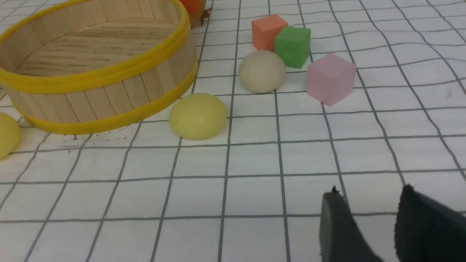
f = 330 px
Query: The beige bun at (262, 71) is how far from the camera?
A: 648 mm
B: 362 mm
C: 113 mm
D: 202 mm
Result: B: 362 mm
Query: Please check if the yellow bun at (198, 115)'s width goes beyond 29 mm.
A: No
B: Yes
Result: B: Yes
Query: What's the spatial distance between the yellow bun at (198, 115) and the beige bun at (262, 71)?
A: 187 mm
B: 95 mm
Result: B: 95 mm
